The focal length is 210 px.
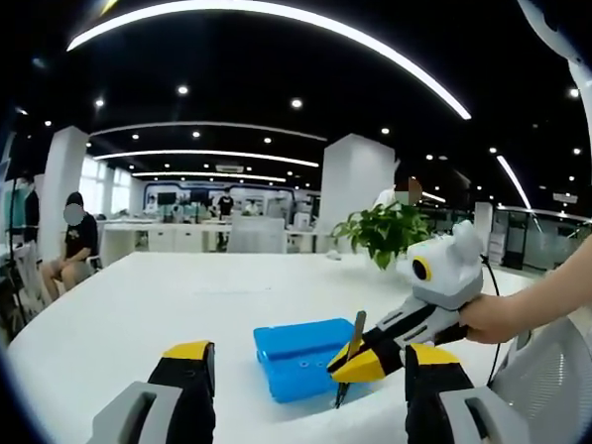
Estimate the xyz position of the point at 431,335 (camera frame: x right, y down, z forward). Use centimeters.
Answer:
(11.5, 9.4, 13.0)

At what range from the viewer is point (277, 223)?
1850 millimetres

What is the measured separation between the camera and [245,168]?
16.478 ft

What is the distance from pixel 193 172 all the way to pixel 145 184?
1.606 metres

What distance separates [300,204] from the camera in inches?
190.20

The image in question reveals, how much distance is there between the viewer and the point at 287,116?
10.973 feet

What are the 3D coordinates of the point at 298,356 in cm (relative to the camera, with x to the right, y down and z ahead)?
(0.1, 21.8, 29.0)

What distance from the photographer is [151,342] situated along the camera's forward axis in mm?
261

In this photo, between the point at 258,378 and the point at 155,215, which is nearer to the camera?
the point at 258,378

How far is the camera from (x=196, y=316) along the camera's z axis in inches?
15.42

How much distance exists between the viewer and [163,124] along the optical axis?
309.6 cm

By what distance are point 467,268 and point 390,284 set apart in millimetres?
638

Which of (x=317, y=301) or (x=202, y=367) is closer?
(x=202, y=367)

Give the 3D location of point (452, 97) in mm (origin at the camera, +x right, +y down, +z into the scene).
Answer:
(1559, -1365, 1422)

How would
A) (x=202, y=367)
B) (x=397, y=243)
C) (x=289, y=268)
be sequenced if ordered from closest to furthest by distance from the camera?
1. (x=202, y=367)
2. (x=397, y=243)
3. (x=289, y=268)

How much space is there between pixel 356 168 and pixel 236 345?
11.272 ft

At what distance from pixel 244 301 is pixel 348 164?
3307mm

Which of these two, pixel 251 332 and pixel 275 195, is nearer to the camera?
pixel 251 332

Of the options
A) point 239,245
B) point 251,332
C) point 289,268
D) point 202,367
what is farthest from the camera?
point 239,245

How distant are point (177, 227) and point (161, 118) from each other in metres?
2.278

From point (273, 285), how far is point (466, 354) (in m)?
0.583

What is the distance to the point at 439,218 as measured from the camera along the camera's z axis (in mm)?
4331

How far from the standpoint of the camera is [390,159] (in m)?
3.566
